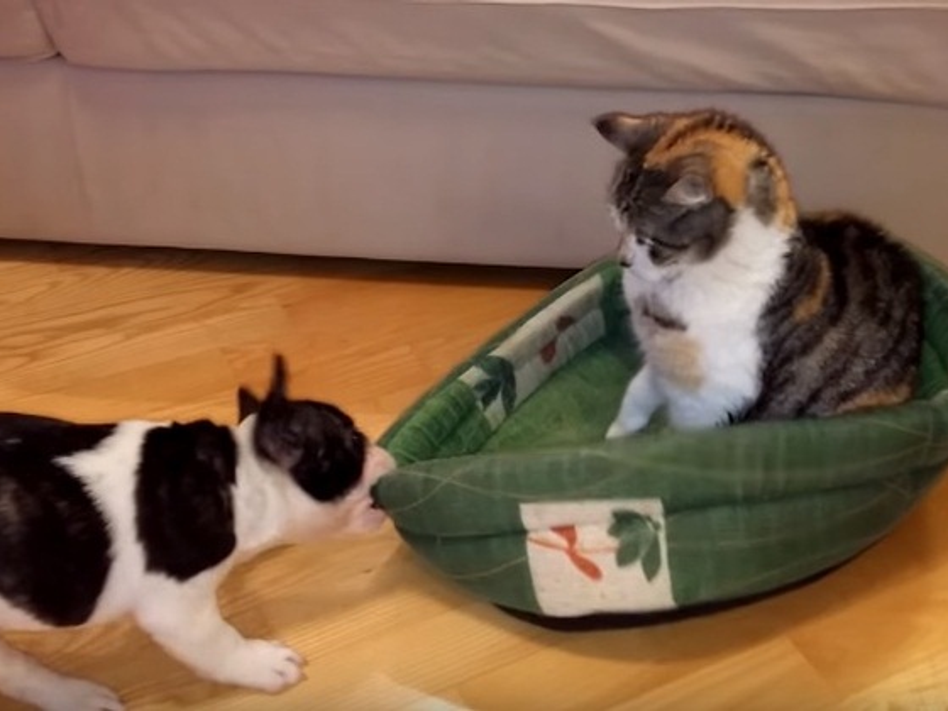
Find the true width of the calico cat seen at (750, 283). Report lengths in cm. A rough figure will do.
28
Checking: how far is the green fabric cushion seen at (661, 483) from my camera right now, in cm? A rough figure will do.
159
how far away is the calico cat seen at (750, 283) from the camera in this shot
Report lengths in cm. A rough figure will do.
167
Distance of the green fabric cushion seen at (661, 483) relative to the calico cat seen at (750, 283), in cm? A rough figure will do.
20
